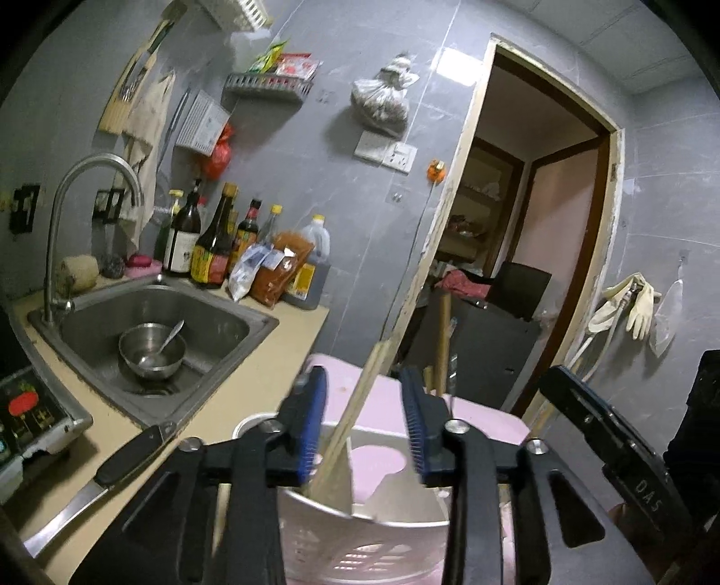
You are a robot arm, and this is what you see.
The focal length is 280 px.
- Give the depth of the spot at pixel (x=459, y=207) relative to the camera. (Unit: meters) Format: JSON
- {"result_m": 1.988}
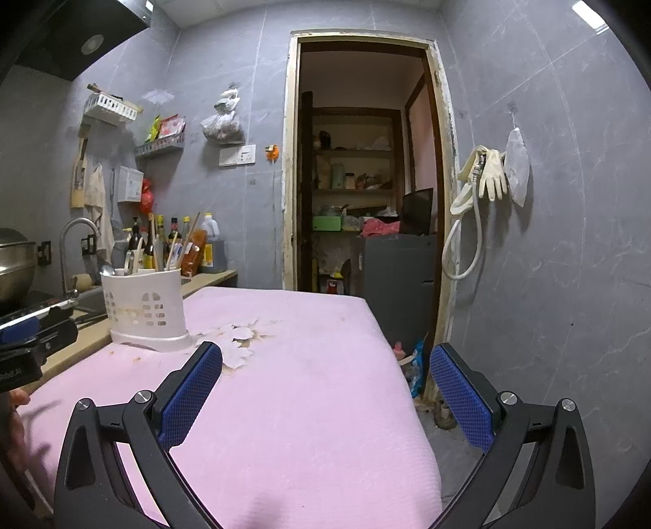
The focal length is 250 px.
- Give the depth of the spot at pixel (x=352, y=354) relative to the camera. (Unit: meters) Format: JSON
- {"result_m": 0.352}
